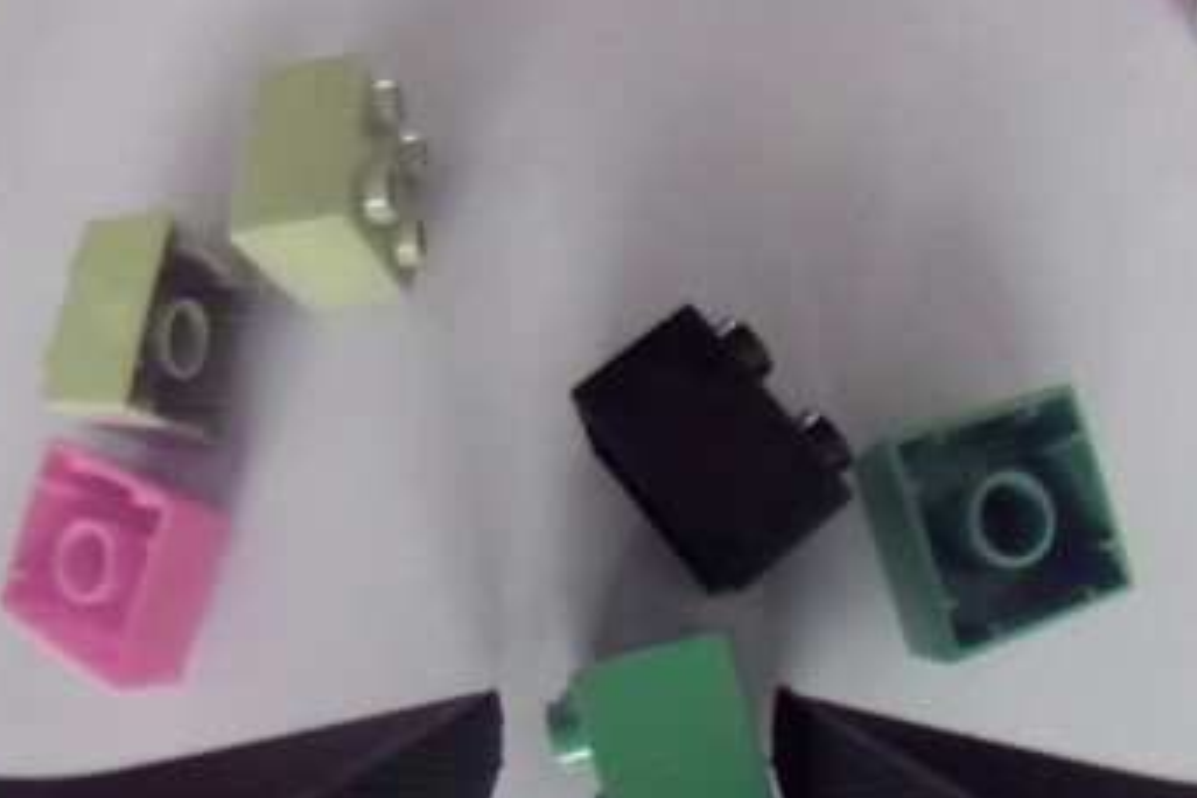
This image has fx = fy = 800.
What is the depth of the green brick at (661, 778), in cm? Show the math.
True size: about 1.9 cm
Opposite edges: (601, 797), (758, 750)
Apparent size = sqrt((758 - 601)^2 + (797 - 750)^2) = 164 px
Depth = focal length * true size / apparent size = 800 * 1.9 / 164 = 9.3 cm
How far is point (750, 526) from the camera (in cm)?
9.2
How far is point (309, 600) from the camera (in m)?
0.123
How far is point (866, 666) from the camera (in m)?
0.120
